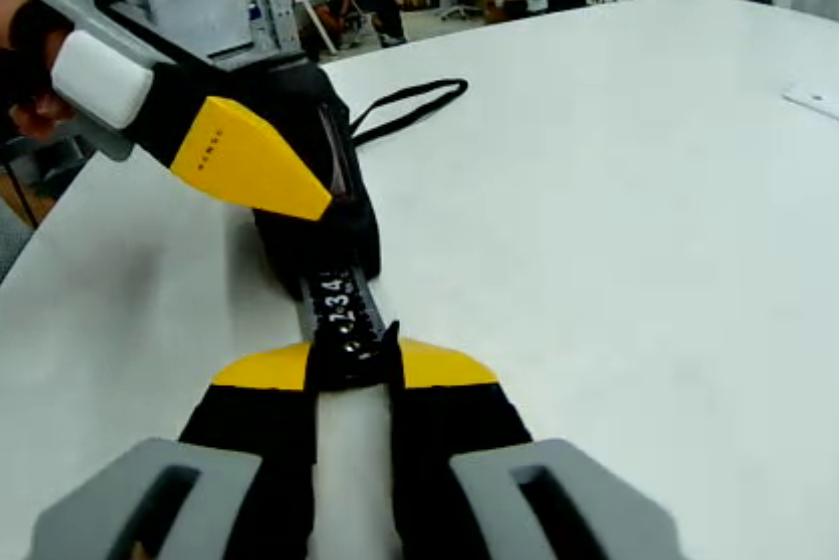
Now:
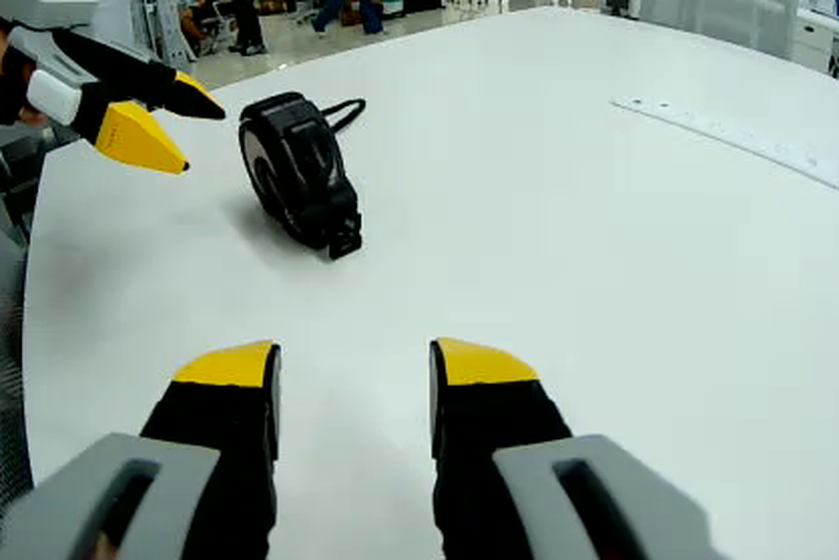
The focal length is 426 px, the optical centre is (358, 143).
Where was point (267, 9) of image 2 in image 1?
[411, 4]
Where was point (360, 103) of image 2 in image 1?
[460, 84]
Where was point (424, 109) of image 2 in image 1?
[537, 93]
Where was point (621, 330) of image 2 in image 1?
out of view
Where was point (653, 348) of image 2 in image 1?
out of view
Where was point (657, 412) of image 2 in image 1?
out of view
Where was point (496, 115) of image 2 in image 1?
[633, 104]
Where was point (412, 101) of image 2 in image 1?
[524, 83]
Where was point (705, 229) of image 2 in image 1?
out of view
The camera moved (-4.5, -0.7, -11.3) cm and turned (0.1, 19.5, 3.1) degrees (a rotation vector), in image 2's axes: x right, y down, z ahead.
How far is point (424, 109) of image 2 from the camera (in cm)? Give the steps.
Match in image 1: (537, 93)
Lens distortion: too large to triangulate
Depth by eye ≈ 44.4 cm
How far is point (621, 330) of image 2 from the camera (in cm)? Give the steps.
Match in image 1: out of view, so can't triangulate
Depth by eye ≈ 16.7 cm
